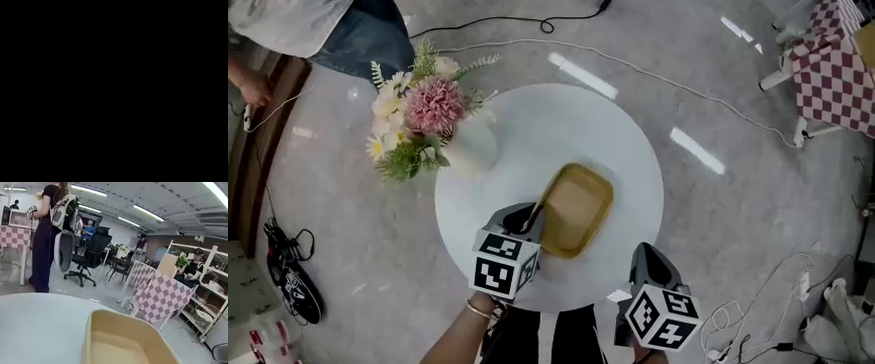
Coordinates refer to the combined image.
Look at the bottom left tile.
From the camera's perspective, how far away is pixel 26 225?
161.7 centimetres

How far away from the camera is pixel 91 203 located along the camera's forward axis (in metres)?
5.738

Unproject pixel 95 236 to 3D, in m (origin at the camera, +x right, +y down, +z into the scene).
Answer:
(-0.343, -0.718, 2.512)

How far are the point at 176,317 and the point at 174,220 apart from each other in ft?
12.643

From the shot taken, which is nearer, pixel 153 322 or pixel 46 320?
pixel 46 320

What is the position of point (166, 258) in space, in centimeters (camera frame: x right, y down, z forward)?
(59.6, -18.0, 150.1)

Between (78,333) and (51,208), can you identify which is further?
(51,208)

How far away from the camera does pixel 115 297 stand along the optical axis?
2403mm

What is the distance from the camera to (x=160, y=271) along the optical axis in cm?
151.7

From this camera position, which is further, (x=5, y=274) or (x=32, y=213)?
(x=5, y=274)

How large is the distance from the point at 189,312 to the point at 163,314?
2.190 m

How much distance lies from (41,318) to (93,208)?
6420mm

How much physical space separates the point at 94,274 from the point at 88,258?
46.06 inches

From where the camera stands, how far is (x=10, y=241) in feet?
4.382

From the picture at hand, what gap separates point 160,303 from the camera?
1507 millimetres

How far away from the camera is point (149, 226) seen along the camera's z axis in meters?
6.133

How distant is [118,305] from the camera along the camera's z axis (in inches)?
83.52

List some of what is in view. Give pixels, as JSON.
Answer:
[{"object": "container", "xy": [132, 350]}]
